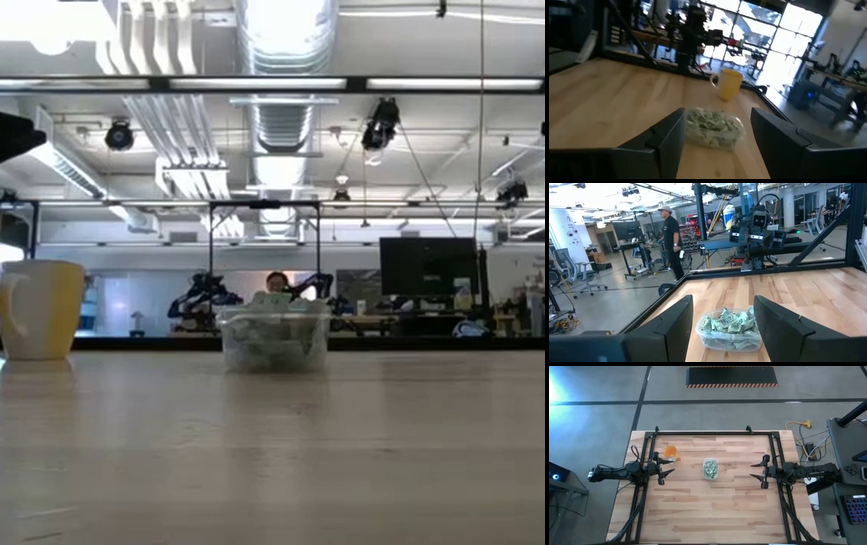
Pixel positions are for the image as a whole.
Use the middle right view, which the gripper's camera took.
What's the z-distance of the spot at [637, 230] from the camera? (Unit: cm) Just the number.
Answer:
343.9
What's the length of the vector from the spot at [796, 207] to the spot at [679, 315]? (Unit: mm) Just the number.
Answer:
3634
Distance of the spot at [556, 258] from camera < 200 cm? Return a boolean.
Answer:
False
